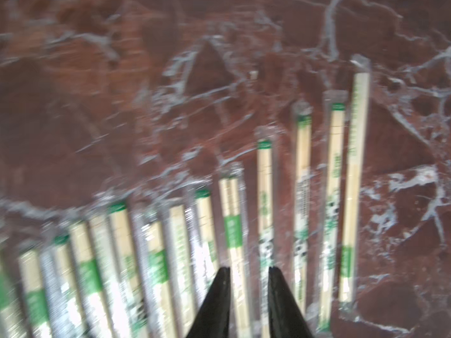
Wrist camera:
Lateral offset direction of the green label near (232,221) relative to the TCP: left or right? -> Left.
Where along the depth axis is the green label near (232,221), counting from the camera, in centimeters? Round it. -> 19 cm.
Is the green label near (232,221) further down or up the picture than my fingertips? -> Up.
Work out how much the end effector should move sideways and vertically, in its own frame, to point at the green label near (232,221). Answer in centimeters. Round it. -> 1 cm to the left; 5 cm down.
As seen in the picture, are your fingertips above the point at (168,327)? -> Yes.
